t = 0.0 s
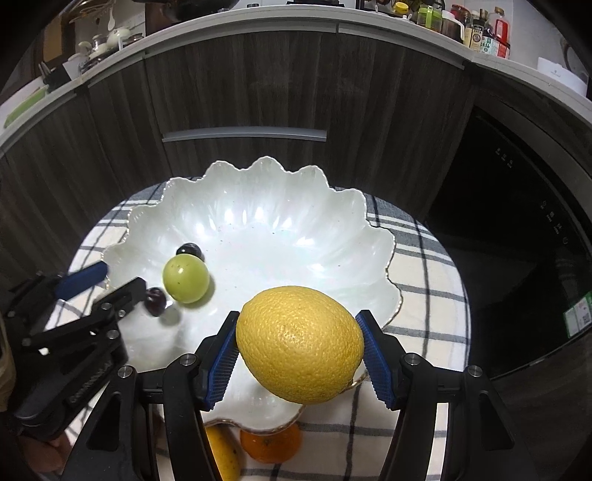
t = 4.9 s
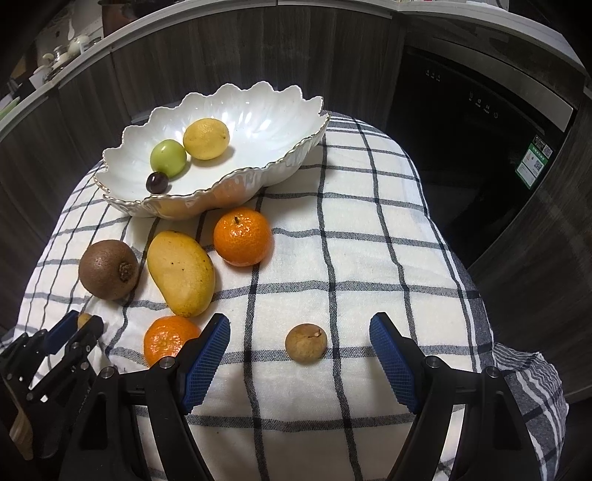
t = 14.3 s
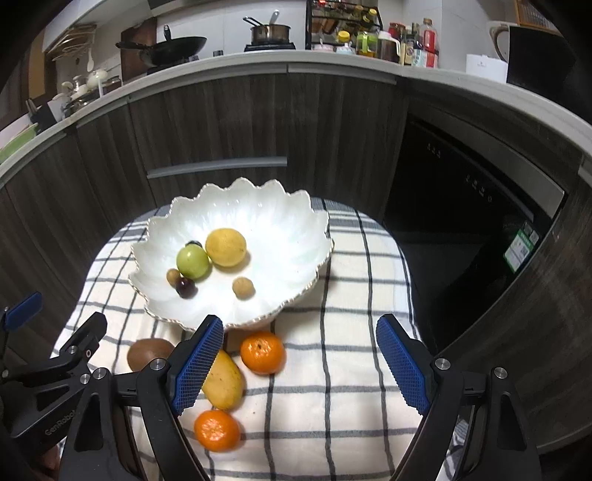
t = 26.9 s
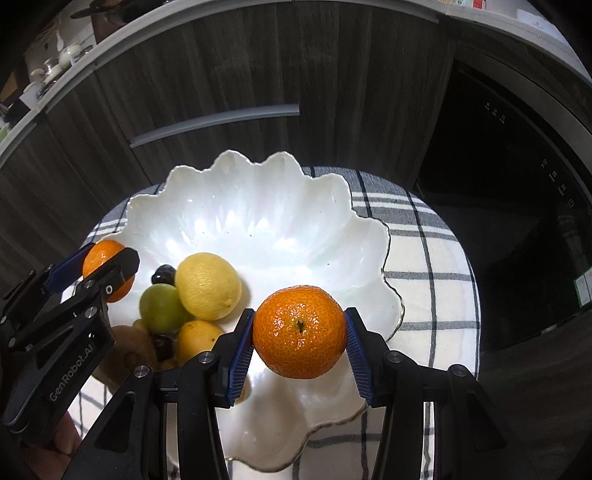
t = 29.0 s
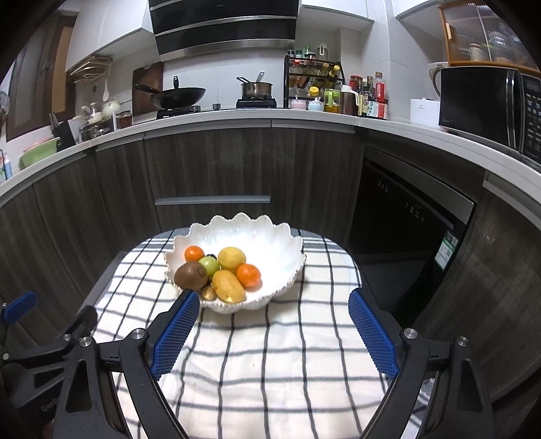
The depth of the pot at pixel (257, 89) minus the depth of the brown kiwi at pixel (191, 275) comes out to 54.6 cm.
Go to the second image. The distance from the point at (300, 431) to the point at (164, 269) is 14.8 cm.
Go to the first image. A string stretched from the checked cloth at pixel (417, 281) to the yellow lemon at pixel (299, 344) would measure 22.1 cm.
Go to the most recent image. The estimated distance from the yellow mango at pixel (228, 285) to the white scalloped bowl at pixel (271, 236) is 17.7 cm.
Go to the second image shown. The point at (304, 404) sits 12.8 cm from the camera.
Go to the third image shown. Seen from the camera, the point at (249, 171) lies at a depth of 79.5 cm.
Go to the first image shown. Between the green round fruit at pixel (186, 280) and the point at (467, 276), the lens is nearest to the green round fruit at pixel (186, 280).
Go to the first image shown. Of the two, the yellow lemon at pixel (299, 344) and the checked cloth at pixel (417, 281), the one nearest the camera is the yellow lemon.
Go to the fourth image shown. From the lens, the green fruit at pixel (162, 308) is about 16.5 cm away.
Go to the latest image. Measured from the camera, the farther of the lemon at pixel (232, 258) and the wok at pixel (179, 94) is the wok.
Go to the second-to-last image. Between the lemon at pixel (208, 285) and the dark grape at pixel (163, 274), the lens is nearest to the lemon.
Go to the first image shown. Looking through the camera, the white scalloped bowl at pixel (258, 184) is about 27.3 cm away.
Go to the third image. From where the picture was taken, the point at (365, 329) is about 26.9 cm away.
